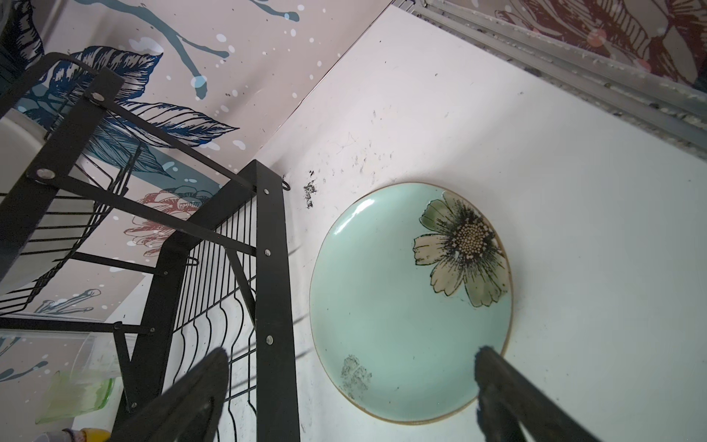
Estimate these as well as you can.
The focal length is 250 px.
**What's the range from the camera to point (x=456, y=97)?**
290 millimeters.

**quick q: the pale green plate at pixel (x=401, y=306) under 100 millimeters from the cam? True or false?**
False.

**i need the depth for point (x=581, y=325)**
165 millimeters.

